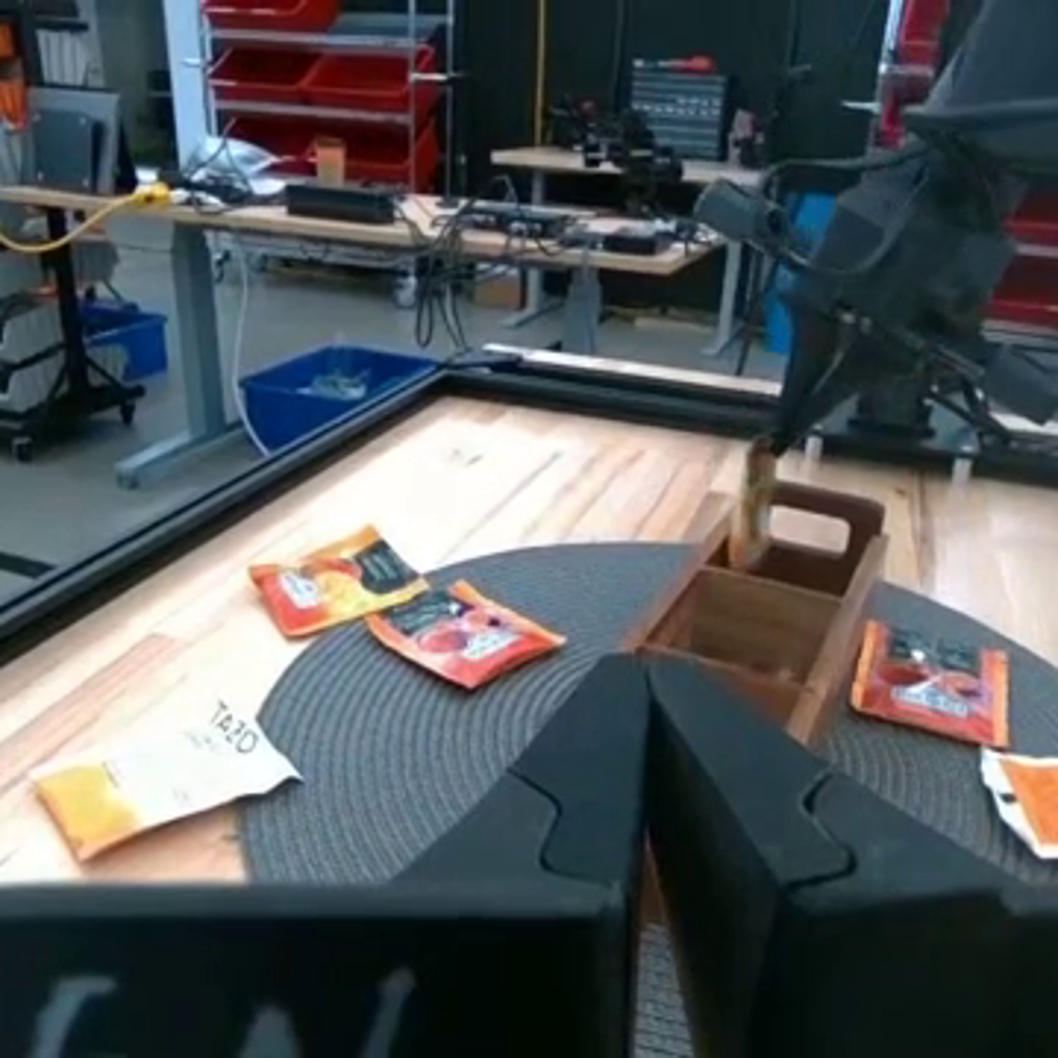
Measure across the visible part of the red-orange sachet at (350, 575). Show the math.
Physical span ~ 7.3 cm
Edges: (270, 604), (400, 558)
Apparent span = sqrt((400 - 270)**2 + (604 - 558)**2) = 138 px
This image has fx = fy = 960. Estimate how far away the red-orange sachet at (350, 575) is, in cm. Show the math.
Distance = focal length * physical span / apparent span = 960 * 7.3 / 138 = 50.8 cm
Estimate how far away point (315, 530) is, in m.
0.553
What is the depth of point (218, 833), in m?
0.326
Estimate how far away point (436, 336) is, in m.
3.822
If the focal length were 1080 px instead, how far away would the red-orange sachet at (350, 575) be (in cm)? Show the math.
Distance = focal length * physical span / apparent span = 1080 * 7.3 / 138 = 57.1 cm
